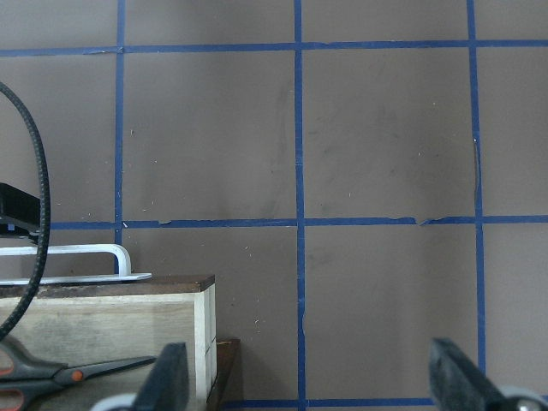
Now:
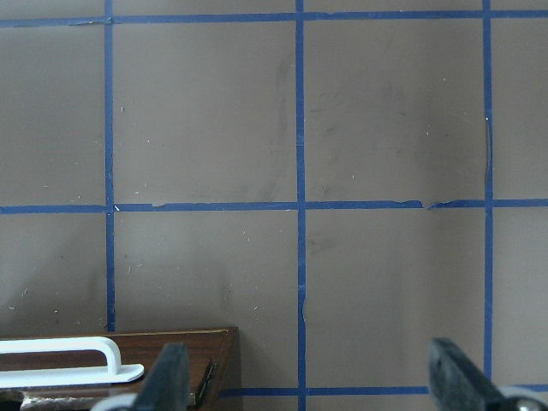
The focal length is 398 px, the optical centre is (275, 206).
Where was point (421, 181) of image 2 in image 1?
[414, 198]
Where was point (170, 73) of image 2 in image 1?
[177, 98]
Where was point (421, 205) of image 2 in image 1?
[415, 222]
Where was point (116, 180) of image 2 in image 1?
[125, 198]
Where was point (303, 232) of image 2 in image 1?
[302, 247]
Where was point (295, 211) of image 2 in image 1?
[295, 228]
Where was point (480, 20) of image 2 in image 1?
[466, 48]
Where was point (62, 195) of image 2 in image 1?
[73, 213]
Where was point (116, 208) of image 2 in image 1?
[125, 225]
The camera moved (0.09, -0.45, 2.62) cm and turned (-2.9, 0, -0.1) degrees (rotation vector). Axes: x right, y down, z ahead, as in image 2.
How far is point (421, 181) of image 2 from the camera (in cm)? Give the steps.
Match in image 1: (414, 198)
Lens distortion: small
Corrected for the turn = (414, 198) rotated by (2.9, 0, 0.1) degrees = (414, 178)
Shift in x = 414 − 421 = -7 px, too small to triangulate
Depth by eye ≈ 50.5 cm
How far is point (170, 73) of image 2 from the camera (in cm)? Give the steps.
Match in image 1: (177, 98)
Lens distortion: small
Corrected for the turn = (177, 98) rotated by (2.9, 0, 0.1) degrees = (176, 76)
Shift in x = 176 − 170 = 6 px, too small to triangulate
Depth by eye ≈ 50.3 cm
